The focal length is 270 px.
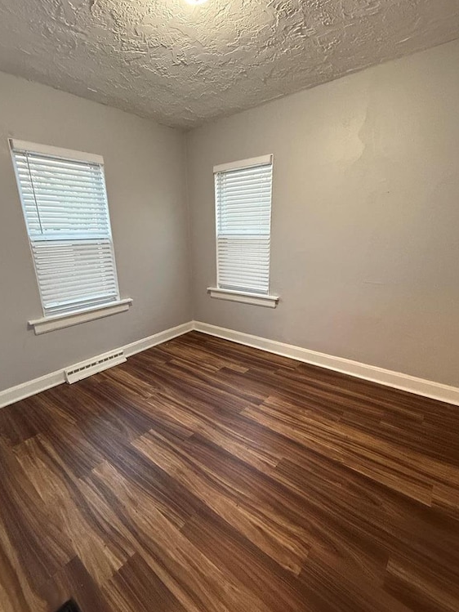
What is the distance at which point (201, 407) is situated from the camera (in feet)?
6.87

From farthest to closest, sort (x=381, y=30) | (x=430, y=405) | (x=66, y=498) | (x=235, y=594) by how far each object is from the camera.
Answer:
(x=430, y=405) > (x=381, y=30) > (x=66, y=498) > (x=235, y=594)

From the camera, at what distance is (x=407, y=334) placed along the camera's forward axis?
2.24 metres

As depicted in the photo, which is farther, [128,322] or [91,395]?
[128,322]

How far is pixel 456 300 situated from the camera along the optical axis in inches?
79.0

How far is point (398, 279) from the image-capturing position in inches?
86.6

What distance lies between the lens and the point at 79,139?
2.31 meters

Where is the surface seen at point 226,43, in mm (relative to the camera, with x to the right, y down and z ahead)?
(-24, -1623, 1682)

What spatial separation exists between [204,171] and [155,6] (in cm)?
174

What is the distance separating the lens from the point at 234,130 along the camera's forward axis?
2.78m

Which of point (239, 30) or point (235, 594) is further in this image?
point (239, 30)

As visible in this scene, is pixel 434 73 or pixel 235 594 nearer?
pixel 235 594

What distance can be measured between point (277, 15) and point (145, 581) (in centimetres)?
279

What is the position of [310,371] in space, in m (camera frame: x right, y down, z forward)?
(0.78, 0.64, 2.62)

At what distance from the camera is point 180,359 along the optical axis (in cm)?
289

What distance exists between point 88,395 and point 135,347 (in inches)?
33.7

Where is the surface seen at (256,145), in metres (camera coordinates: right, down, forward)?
(0.25, -1.58, 2.67)

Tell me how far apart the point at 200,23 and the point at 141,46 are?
0.41 meters

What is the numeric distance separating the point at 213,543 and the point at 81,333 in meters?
2.12

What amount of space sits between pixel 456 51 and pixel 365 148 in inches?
25.5

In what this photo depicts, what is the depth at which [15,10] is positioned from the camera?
1.35 meters

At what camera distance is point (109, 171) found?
2545mm

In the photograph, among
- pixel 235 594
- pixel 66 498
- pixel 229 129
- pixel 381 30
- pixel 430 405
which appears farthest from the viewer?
pixel 229 129
